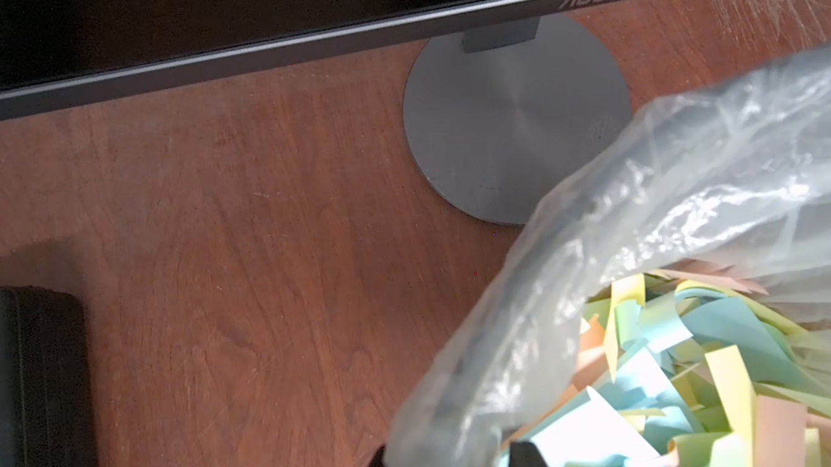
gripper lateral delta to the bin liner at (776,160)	3.2 inches right
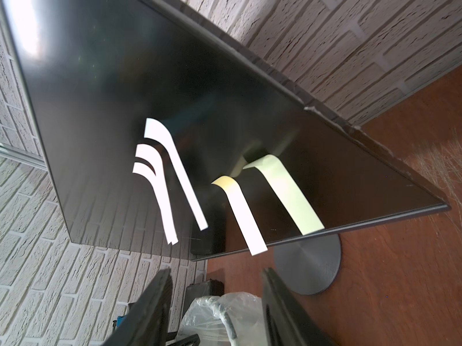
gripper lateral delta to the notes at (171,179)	1.8 inches left
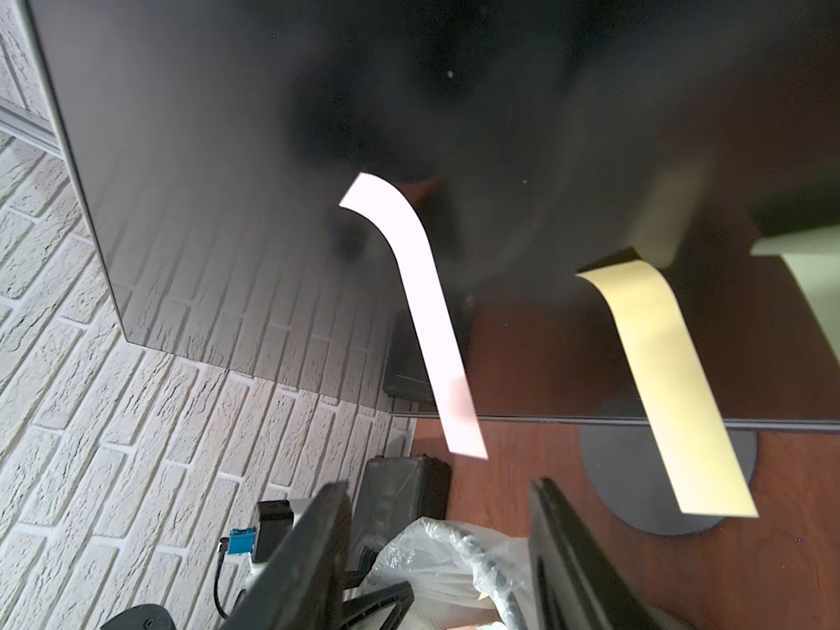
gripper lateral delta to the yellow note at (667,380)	2.6 inches right
